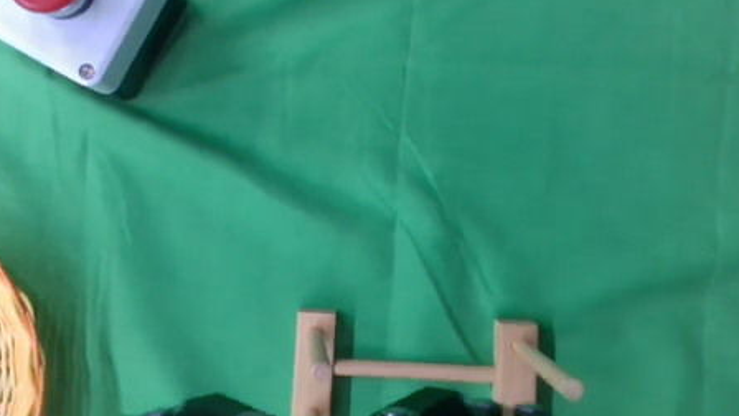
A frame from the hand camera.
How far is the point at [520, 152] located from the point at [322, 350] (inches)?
approximately 6 in
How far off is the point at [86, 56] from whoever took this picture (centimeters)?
approximately 35 cm
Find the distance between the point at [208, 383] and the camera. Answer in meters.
approximately 0.42 m
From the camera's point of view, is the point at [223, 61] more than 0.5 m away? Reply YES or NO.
NO
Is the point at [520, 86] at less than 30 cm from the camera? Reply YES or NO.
NO
